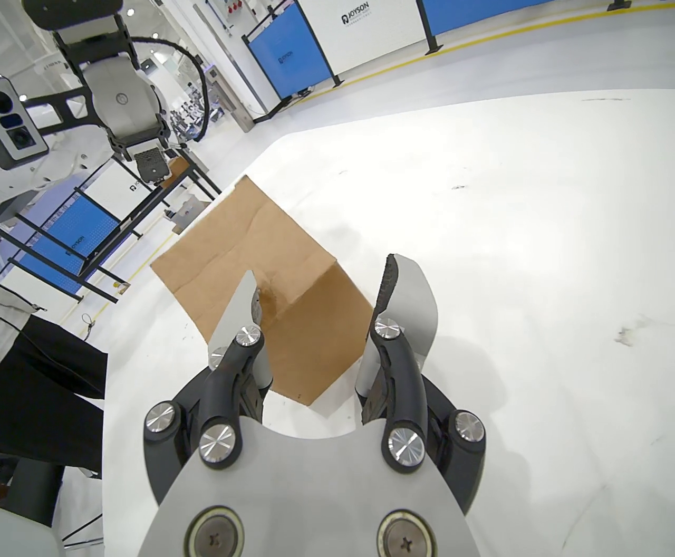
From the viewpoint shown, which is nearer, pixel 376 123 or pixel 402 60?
pixel 376 123

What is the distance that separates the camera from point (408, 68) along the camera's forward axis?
2.207 meters

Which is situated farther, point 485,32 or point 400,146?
point 485,32

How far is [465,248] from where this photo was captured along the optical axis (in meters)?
0.181

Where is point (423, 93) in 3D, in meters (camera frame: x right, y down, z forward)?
(0.780, -1.351, 1.757)

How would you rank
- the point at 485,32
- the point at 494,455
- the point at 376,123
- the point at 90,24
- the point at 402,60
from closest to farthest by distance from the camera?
the point at 494,455
the point at 90,24
the point at 376,123
the point at 485,32
the point at 402,60

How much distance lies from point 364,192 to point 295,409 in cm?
23.6

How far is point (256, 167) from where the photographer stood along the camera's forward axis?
1.930 feet

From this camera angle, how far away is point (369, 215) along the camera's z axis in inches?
10.41

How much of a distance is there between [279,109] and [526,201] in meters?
4.339

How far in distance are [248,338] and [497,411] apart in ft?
0.421

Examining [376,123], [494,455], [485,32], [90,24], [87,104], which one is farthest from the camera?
[485,32]

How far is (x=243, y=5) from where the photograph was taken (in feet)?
9.947

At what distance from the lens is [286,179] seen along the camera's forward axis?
44.9cm

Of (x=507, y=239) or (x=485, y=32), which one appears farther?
(x=485, y=32)

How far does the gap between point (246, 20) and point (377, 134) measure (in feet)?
14.226

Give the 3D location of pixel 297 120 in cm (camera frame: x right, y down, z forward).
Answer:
(-25.2, -187.0, 297.2)

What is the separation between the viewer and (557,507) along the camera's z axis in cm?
8.9

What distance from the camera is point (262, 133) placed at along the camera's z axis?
3.386m

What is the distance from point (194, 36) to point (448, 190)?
463.4 centimetres

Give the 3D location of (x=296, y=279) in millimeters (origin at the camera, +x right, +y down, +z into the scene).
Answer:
(-12, 2, 136)

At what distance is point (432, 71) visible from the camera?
6.263ft

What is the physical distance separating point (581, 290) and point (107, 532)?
1.329ft
